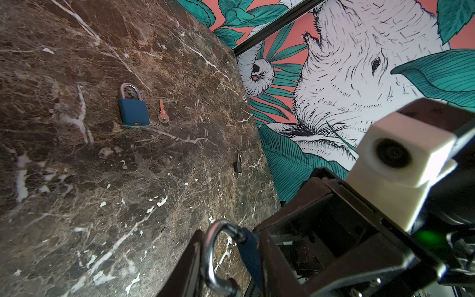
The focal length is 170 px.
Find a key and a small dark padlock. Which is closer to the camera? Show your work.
Key: at (164, 118), depth ~ 30.3 cm
Small dark padlock: at (134, 111), depth ~ 24.8 cm
Comparison: 24.8 < 30.3
Closer: small dark padlock
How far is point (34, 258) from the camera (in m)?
0.144
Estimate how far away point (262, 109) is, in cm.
81.4
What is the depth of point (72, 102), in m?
0.197
